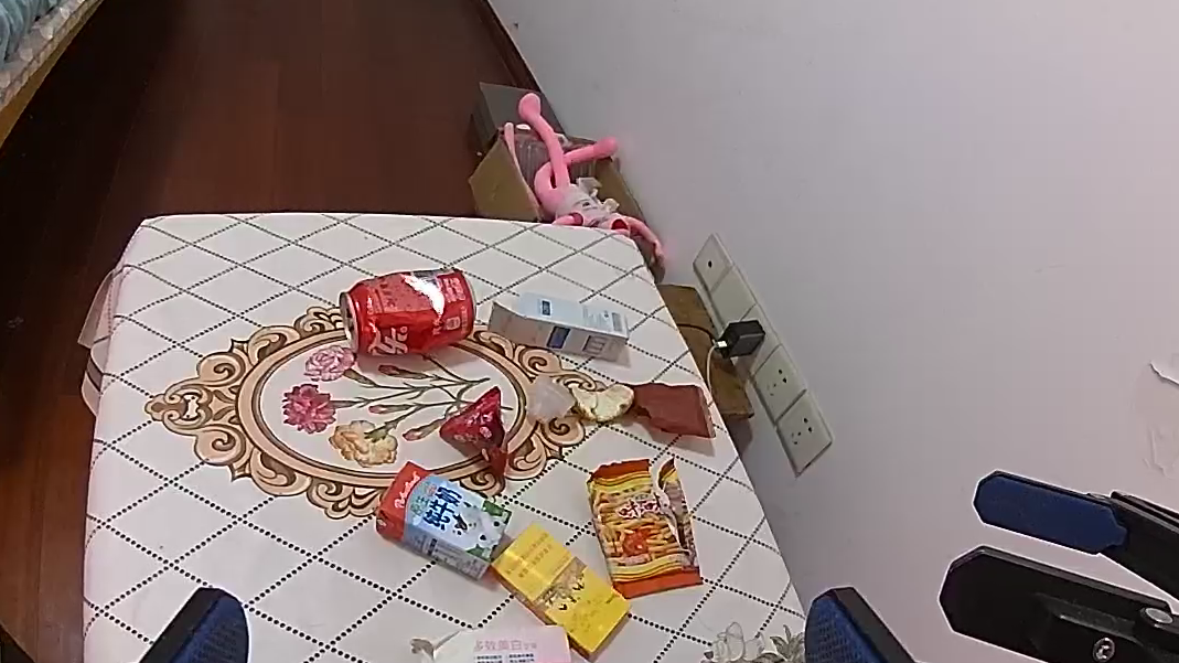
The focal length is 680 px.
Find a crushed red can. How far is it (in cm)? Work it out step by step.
Position in the image: (409, 323)
Opposite edges: (345, 317), (476, 309)
Size in pixels = sqrt((476 - 345)^2 + (317 - 309)^2) = 131 px
True size ≈ 11.2 cm
Depth = focal length * true size / size in pixels = 680 * 11.2 / 131 = 58.1 cm
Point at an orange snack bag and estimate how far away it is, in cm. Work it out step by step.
Position in the image: (643, 527)
Opposite edges: (629, 461), (658, 591)
Size in pixels = sqrt((658 - 629)^2 + (591 - 461)^2) = 133 px
True size ≈ 11.1 cm
Depth = focal length * true size / size in pixels = 680 * 11.1 / 133 = 56.8 cm
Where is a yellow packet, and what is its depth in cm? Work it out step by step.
Position in the image: (560, 588)
Opposite edges: (511, 542), (612, 636)
Size in pixels = sqrt((612 - 511)^2 + (636 - 542)^2) = 138 px
True size ≈ 10.2 cm
Depth = focal length * true size / size in pixels = 680 * 10.2 / 138 = 50.3 cm
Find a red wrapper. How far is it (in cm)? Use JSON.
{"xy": [475, 420], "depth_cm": 53.0}
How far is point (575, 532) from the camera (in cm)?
52.7
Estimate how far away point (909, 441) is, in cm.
77.3
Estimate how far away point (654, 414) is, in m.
0.597
